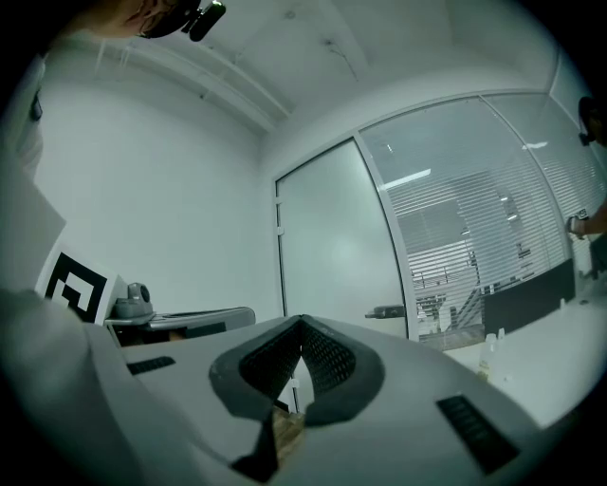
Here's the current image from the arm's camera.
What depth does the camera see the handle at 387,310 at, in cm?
About 71.0 centimetres.
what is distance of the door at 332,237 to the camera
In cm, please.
I'd say 98.6 centimetres.
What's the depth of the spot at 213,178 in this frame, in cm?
The camera is 115.3 centimetres from the spot at 213,178.
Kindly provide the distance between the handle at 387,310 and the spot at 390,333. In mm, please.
Somewhere around 139 millimetres.
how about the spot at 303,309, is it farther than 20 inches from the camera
yes
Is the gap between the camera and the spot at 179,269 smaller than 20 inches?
no
